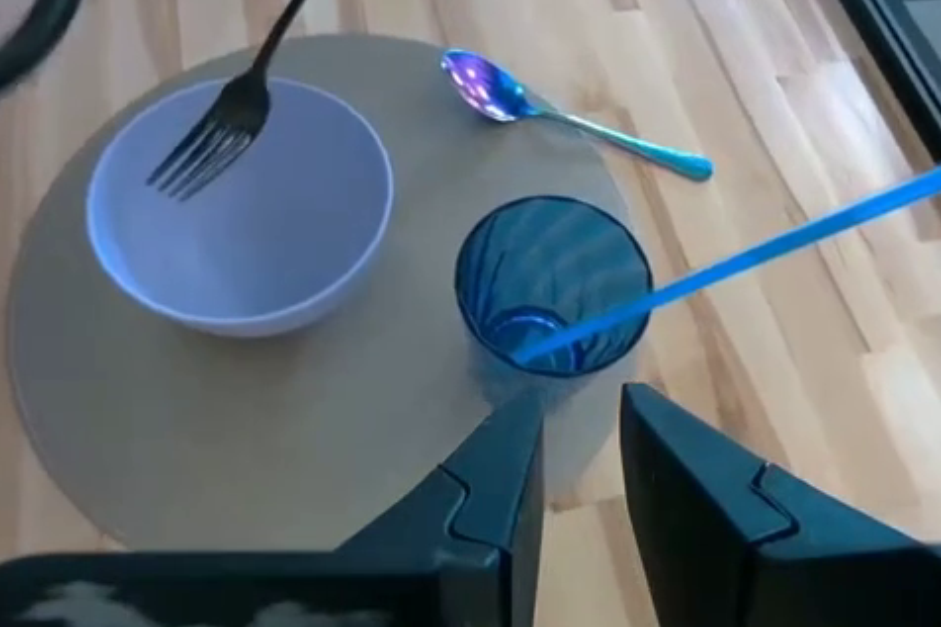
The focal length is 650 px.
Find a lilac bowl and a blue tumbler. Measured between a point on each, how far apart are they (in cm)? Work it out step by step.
Lilac bowl: pixel (244, 206), depth ~ 37.7 cm
Blue tumbler: pixel (548, 281), depth ~ 35.6 cm
Difference across the image ~ 18.4 cm
Depth difference = 37.7 - 35.6 = 2.1 cm
Distance = sqrt(difference across the image**2 + depth difference**2) = sqrt(18.4**2 + 2.1**2) = 18.5 cm
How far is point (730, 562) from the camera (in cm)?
6.8
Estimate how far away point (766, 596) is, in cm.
6.1
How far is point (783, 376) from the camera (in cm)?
40.5
